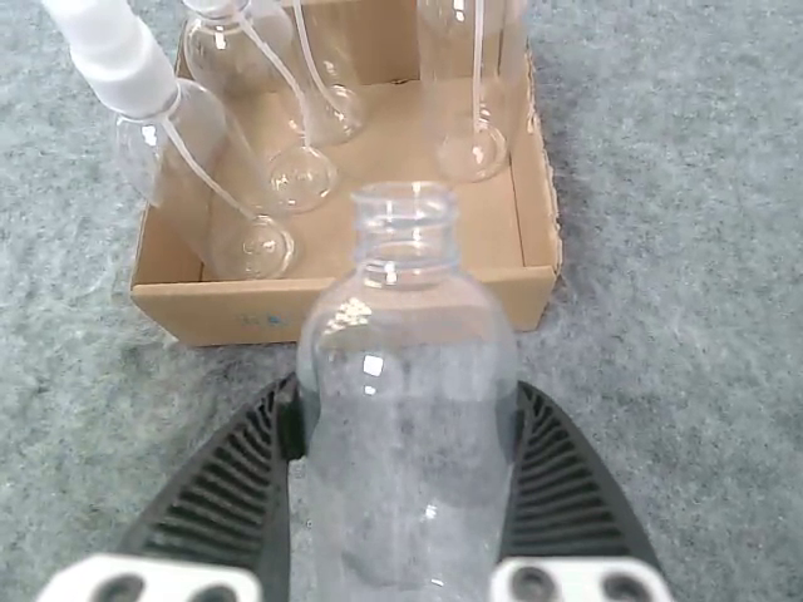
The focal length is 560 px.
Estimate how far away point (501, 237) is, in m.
0.268
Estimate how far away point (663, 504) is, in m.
0.217
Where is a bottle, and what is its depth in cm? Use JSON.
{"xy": [405, 366], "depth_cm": 11.4}
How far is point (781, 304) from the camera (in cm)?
24.8
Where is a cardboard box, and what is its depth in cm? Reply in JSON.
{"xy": [508, 212], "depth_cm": 27.3}
